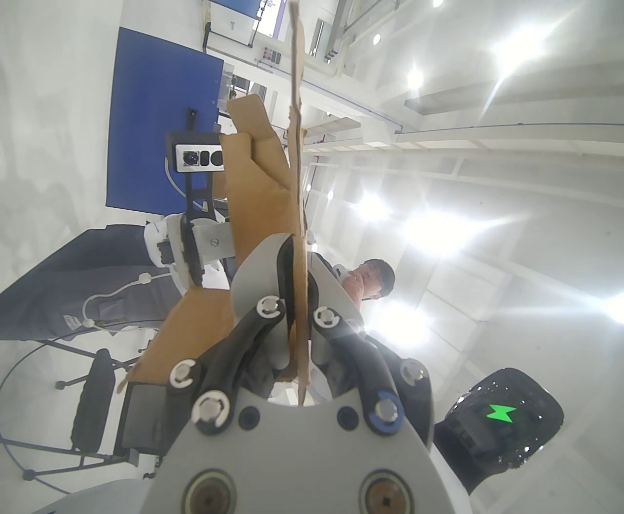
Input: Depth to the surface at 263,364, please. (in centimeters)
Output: It's roughly 8.1 centimeters from the lens.
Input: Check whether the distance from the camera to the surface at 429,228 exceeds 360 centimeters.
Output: yep
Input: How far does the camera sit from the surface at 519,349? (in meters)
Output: About 4.083 meters.
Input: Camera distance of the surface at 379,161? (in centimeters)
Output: About 671.5 centimeters from the camera.
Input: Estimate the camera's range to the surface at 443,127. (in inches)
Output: Maybe 208.2 inches.
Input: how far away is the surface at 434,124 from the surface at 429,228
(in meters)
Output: It's about 2.539 meters.
